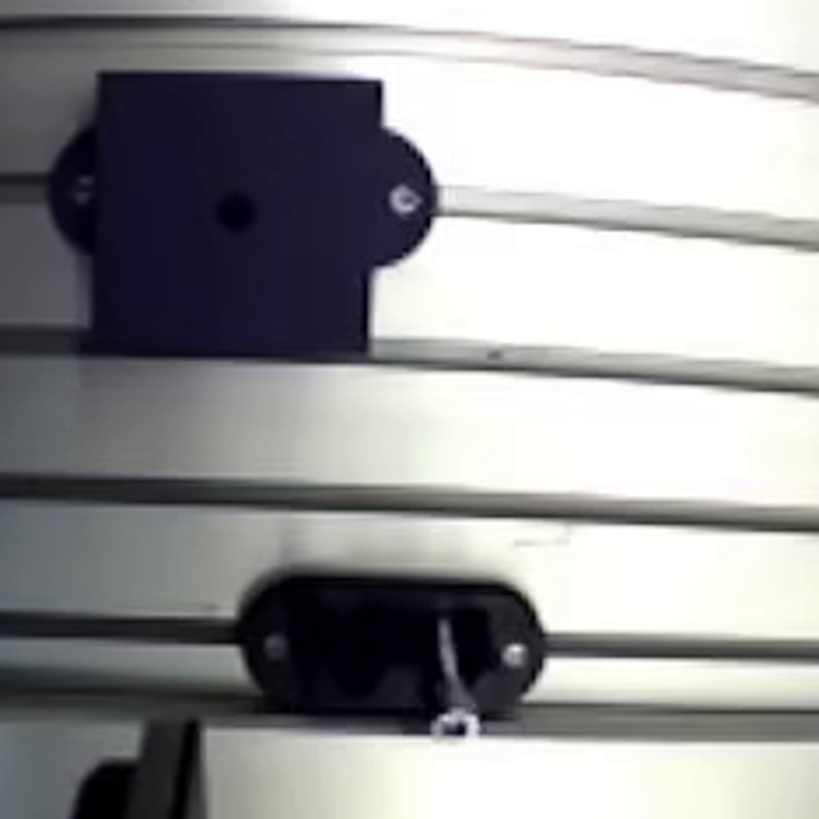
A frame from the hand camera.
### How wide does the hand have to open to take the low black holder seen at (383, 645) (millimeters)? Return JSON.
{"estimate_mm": 48}

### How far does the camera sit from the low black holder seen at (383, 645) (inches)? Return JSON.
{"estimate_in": 17.7}

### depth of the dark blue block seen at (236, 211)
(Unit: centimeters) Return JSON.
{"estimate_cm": 34.4}

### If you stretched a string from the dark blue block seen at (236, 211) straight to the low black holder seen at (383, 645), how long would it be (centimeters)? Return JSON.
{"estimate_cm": 16.5}

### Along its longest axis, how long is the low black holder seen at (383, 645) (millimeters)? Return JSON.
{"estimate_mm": 106}

